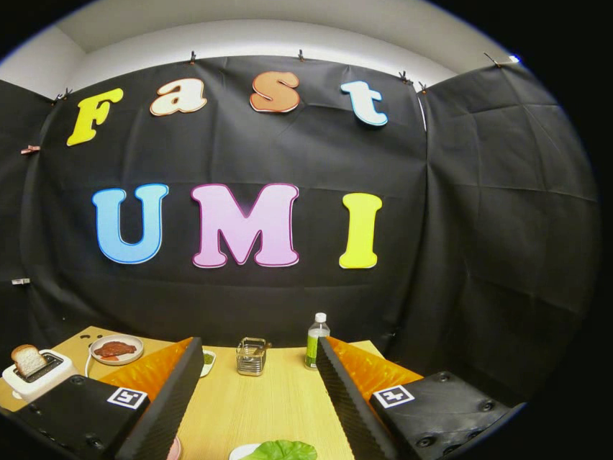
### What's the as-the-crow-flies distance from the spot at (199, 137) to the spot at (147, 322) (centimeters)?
83.2

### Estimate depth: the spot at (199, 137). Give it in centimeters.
73.1

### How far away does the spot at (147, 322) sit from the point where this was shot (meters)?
0.682

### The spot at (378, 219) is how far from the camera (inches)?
35.1

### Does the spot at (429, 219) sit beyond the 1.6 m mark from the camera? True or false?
False

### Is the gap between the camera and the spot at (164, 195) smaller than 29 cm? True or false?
False

